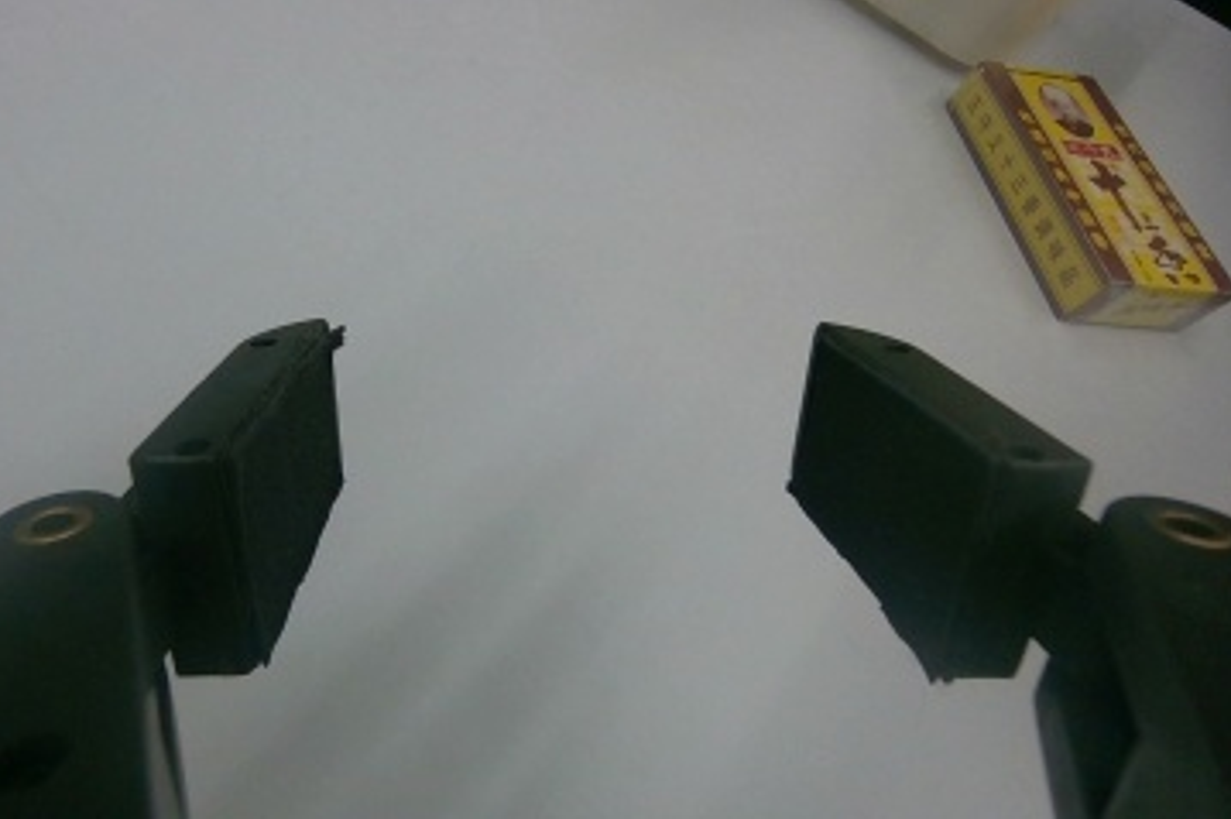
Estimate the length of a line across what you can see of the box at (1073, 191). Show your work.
True size ≈ 12.8 cm
Endpoints: (988, 64), (1163, 326)
Size in the image = sqrt((1163 - 988)^2 + (326 - 64)^2) = 315 px
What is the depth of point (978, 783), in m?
0.180
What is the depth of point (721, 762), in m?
0.168
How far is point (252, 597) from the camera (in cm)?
7.8
